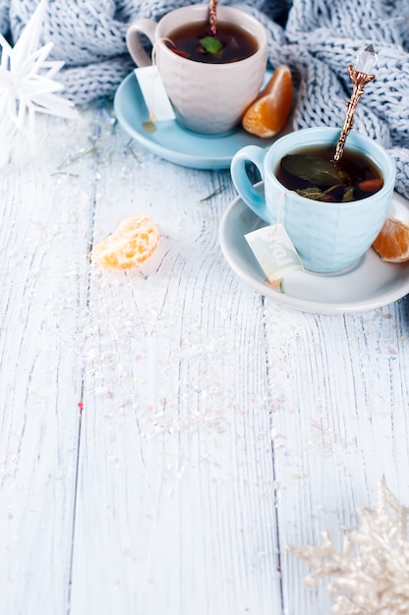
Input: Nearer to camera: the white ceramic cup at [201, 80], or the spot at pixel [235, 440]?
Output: the spot at pixel [235, 440]
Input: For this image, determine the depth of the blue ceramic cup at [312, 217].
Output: ~65.1 centimetres
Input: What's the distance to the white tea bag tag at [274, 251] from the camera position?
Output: ~67.1 centimetres
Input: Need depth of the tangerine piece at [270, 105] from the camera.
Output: ~77.0 centimetres
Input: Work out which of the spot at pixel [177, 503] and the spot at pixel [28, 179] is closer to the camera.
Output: the spot at pixel [177, 503]
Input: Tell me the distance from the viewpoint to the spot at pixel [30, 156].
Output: ~78.6 centimetres
